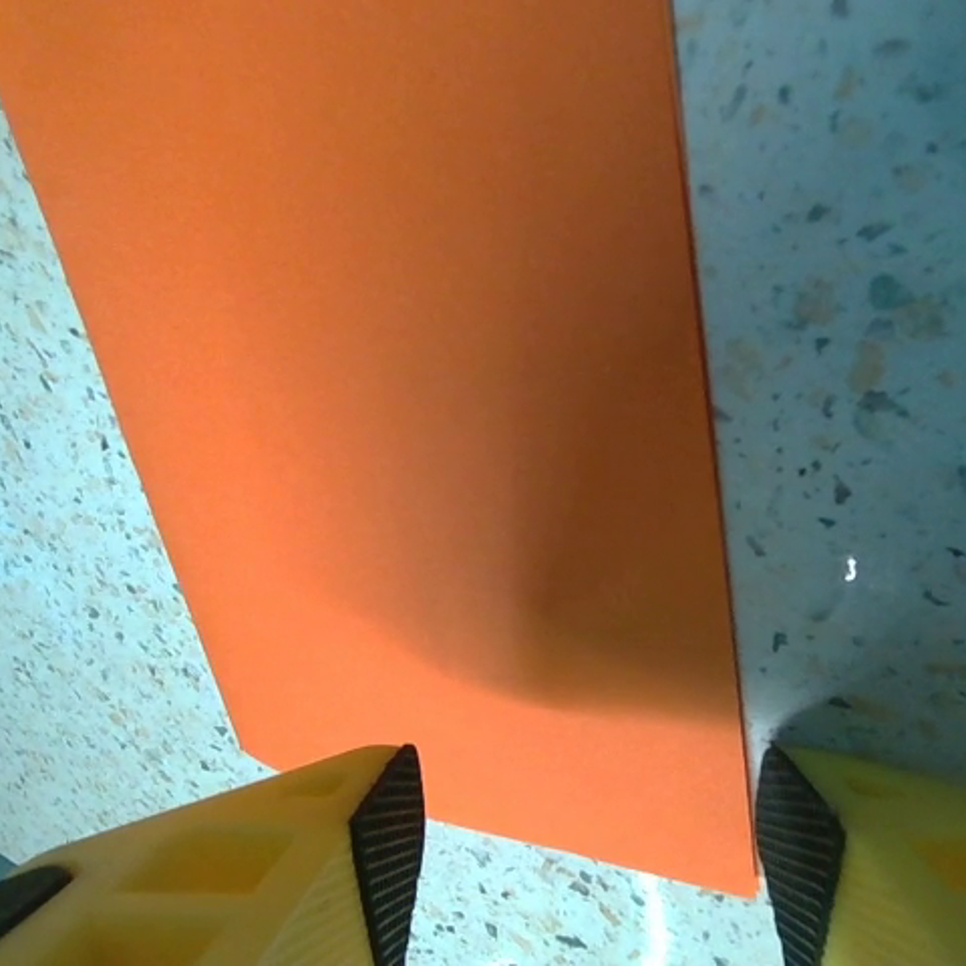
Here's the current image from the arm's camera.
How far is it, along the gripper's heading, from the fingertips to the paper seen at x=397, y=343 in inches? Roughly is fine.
1 in.
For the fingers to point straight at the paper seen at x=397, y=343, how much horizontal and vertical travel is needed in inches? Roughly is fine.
Left by 1 in and up by 2 in.
